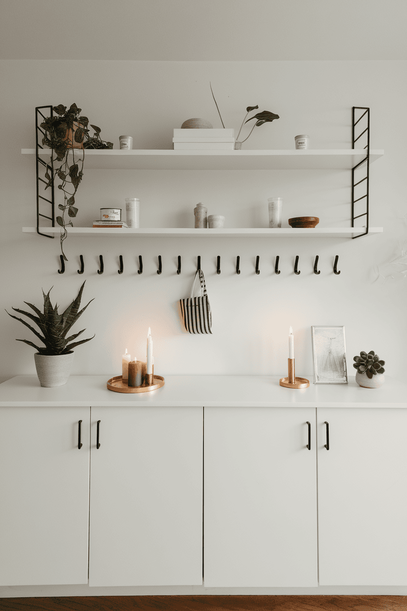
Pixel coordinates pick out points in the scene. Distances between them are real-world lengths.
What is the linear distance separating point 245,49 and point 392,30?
2.36 feet

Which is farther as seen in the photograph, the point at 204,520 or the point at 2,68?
the point at 2,68

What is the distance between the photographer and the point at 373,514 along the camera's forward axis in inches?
61.4

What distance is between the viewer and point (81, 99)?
6.52 feet

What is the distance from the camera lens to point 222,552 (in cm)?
156

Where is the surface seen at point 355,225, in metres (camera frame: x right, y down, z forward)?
(0.86, -0.45, 2.01)

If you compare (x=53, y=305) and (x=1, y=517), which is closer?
(x=1, y=517)

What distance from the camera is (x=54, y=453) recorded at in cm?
155

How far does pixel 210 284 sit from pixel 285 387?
0.69 metres

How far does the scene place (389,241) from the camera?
6.63ft

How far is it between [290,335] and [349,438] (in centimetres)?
53

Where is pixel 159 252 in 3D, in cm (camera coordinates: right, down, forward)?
(-25, -30, 203)

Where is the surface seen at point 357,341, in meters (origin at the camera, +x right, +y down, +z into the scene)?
(0.88, 0.21, 2.03)

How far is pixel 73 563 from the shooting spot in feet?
5.09

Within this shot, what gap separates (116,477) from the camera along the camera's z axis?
155cm

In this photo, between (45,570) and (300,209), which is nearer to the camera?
(45,570)

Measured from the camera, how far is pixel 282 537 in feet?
5.10

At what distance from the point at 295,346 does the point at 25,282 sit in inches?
61.9

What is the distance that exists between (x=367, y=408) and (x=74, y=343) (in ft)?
4.67

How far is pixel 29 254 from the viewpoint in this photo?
2.01m

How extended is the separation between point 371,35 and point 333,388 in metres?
1.79
